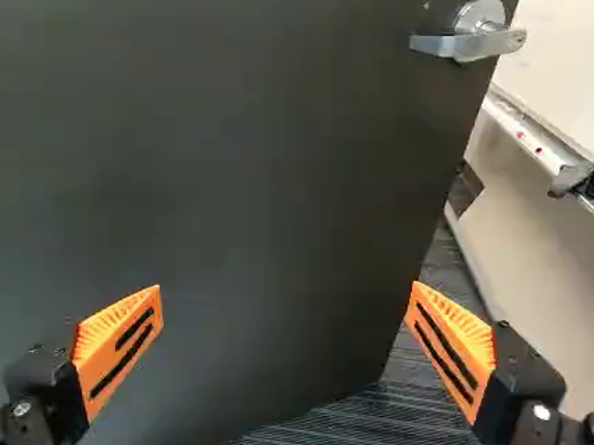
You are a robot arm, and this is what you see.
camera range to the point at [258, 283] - 598 mm
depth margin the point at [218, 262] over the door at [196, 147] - 122 mm
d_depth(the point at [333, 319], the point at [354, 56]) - 340 mm
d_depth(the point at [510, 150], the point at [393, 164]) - 1097 mm
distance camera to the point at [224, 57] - 364 mm
